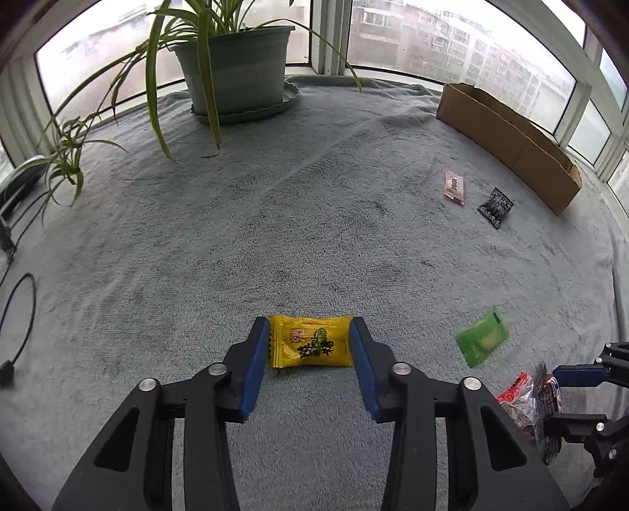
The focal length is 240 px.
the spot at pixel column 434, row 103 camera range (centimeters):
32.8
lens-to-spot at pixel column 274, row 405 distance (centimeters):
10.2
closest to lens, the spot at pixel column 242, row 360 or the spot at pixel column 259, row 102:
spot at pixel column 242, row 360
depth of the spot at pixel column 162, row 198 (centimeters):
17.3
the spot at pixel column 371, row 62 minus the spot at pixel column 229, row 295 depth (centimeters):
21.4
